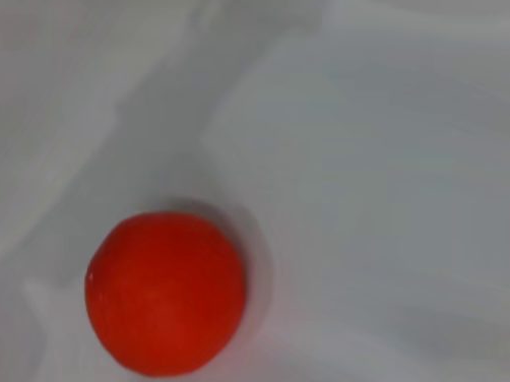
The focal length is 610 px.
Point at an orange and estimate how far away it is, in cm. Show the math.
Pixel: (165, 278)
Endpoints: (165, 212), (165, 375)
Size in the image = 375 - 212 = 163 px
Actual size: about 7.8 cm
Depth = focal length * actual size / size in the image = 610 * 7.8 / 163 = 29.2 cm
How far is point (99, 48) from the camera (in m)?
0.42
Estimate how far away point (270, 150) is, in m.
0.33
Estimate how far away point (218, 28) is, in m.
0.37
